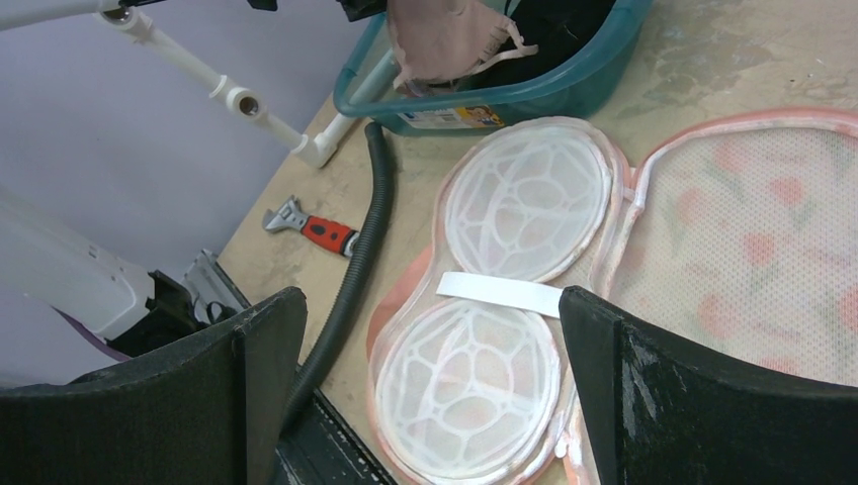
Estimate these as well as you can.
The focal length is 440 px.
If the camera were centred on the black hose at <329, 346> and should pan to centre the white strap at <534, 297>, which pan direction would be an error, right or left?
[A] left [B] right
[A]
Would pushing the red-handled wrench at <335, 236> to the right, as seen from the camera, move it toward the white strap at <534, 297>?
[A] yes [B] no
[A]
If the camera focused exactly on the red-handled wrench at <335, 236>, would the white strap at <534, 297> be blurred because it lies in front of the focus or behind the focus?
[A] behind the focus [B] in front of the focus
[B]
